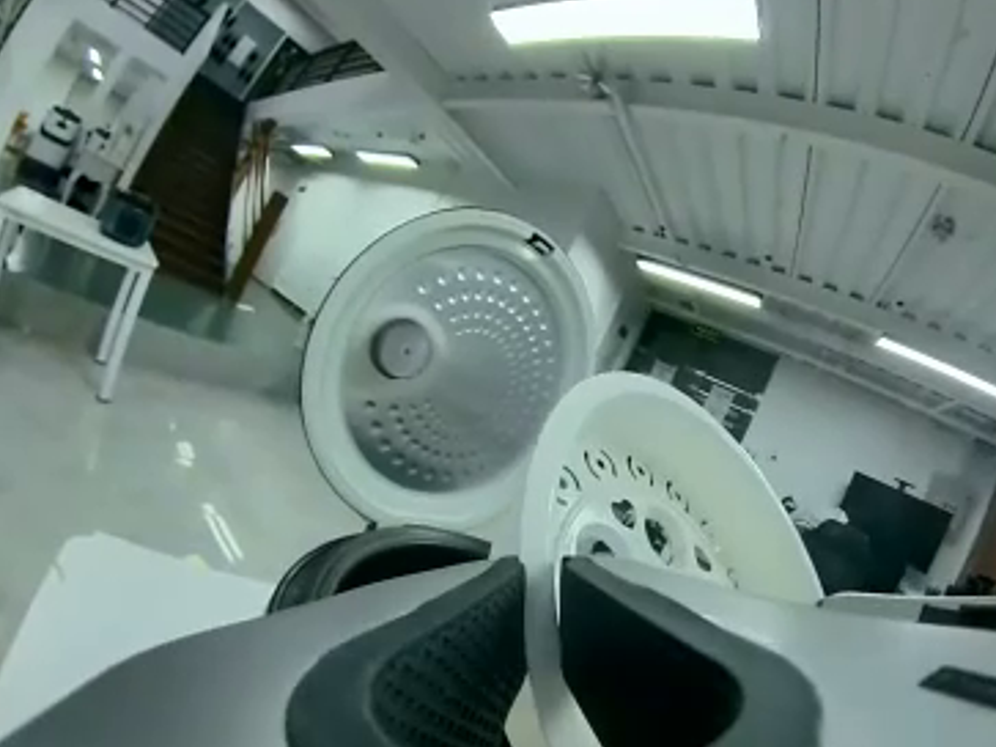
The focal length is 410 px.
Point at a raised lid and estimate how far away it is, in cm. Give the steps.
Pixel: (459, 372)
Opposite edges: (360, 516), (520, 218)
Span in the image = sqrt((520 - 360)^2 + (516 - 218)^2) = 338 px
Physical span ≈ 25.8 cm
Distance = focal length * physical span / span in the image = 410 * 25.8 / 338 = 31.3 cm
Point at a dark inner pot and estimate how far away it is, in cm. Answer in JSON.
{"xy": [371, 564], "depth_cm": 26.1}
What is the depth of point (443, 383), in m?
0.321
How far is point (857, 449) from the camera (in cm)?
382.8
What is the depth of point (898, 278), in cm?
245.2
